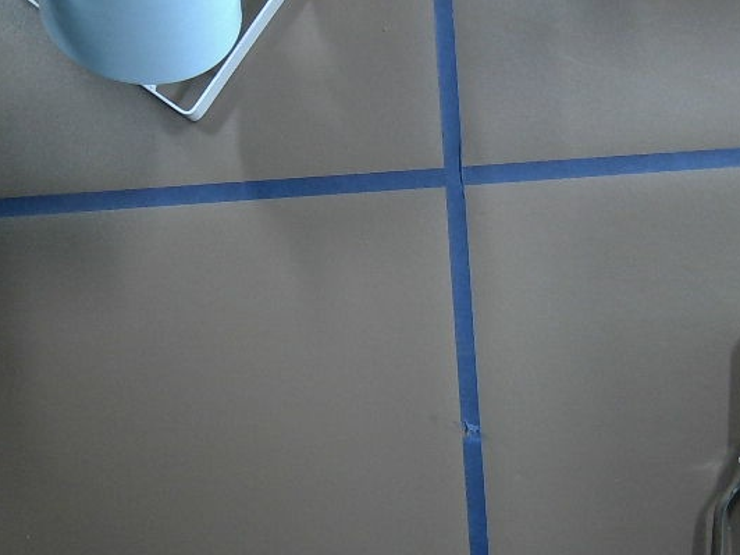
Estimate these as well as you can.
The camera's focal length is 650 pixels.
> What is the distance between the camera and the spot at 641,60? Roughly is fine.
34cm.
> Depth of the spot at 598,519 from the viewer? Roughly is fine.
34cm.
> Please estimate how far the spot at 675,292 lies from the spot at 185,402. Roughly is fine.
26cm.
> How far is the spot at 84,526 located from the spot at 587,541? Roughly is fine.
26cm.
> From the camera, how far is the spot at 184,164? Roughly is fine.
34cm.
> How far is the spot at 184,164 away from the spot at 598,519? Roughly is fine.
28cm.
> What's the depth of the spot at 185,402 in this frame? Roughly is fine.
34cm.
